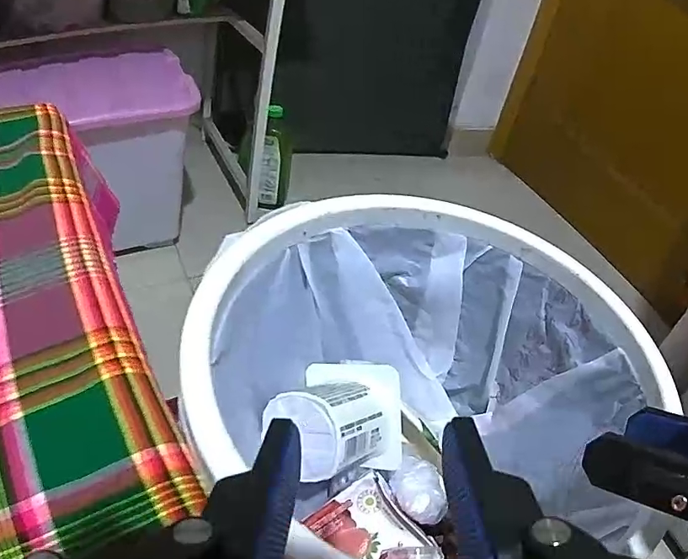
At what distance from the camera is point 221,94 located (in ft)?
3.980

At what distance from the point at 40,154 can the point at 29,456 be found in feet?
0.715

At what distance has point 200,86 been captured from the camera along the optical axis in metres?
1.233

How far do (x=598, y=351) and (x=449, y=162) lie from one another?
1.312 metres

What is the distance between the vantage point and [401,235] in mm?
314

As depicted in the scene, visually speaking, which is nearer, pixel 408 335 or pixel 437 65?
pixel 408 335

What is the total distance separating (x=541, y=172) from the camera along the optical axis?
4.715 ft

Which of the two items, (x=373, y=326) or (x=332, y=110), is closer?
(x=373, y=326)

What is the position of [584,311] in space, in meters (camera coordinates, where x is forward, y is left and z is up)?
(0.285, -0.142, -0.018)

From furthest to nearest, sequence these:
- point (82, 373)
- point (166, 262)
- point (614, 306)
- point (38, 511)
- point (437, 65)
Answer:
point (437, 65), point (166, 262), point (614, 306), point (82, 373), point (38, 511)

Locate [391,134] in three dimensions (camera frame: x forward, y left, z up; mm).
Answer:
(1417, -130, 409)

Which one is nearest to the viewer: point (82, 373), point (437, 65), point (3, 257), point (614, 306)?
point (82, 373)

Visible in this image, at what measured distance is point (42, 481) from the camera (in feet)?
0.487

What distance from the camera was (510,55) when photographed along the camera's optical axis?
1.398 m

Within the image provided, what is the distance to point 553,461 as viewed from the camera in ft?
0.928

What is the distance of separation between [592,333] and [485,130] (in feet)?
4.625

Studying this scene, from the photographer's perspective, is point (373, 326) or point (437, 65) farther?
point (437, 65)

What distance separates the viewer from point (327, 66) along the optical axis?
1.224 m

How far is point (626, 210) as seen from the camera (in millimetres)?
1183

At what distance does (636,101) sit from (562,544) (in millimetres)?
1323

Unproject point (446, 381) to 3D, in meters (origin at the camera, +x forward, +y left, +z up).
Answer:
(0.365, -0.074, -0.074)

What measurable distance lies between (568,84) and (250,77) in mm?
856

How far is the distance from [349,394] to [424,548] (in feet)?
0.313
